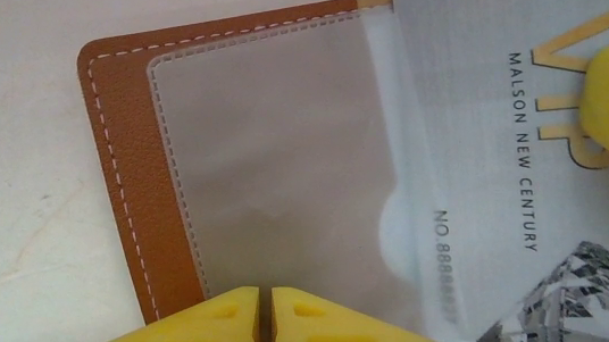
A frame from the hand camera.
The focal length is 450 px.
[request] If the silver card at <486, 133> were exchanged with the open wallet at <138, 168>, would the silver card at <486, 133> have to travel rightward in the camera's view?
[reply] no
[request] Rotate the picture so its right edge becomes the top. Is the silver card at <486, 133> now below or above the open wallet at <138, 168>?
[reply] above
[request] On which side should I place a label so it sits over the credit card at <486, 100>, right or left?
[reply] right
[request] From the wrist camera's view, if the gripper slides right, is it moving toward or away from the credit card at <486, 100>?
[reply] toward
